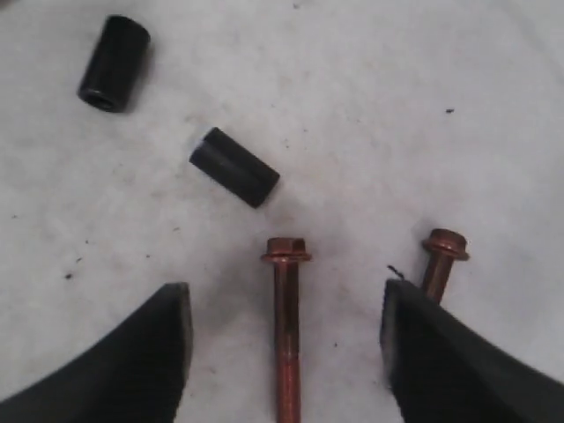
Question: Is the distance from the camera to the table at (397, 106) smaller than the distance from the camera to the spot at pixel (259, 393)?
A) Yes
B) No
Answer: B

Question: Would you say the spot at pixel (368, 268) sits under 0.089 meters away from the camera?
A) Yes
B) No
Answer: B

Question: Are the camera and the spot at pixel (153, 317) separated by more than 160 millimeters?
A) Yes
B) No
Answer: B

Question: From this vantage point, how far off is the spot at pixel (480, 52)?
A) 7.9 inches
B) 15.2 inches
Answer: A

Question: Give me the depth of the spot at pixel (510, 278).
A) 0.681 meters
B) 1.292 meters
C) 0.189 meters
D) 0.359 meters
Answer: C

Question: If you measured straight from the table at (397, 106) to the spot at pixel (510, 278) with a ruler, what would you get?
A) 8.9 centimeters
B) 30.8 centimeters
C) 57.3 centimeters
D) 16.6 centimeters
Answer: A

